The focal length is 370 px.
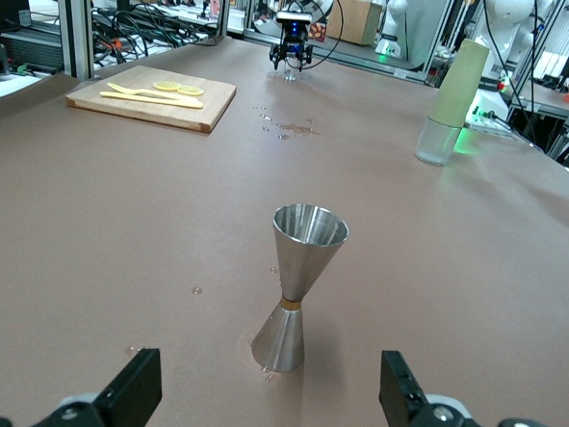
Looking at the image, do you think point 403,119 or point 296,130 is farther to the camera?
point 403,119

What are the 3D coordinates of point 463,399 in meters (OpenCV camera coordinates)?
(0.137, 0.142, 0.278)

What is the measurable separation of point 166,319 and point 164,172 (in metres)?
0.259

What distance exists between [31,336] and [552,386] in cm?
40.7

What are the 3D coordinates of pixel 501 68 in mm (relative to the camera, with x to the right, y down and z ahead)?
(655, -437, 1101)

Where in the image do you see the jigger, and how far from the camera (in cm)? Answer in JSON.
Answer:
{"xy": [297, 290], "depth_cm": 24.4}

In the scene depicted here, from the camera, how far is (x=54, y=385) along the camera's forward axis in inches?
9.14

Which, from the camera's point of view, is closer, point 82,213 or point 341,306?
point 341,306

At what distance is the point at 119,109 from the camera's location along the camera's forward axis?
634 millimetres

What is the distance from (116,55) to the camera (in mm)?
973

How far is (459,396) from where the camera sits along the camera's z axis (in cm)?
28.0

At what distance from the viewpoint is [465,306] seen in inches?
14.89

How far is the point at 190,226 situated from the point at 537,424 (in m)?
0.357

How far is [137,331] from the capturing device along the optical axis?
0.911 ft

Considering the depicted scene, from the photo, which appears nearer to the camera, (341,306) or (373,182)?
(341,306)

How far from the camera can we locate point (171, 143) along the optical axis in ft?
1.928

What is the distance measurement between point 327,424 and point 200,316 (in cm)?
12.6

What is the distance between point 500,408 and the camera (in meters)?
0.277
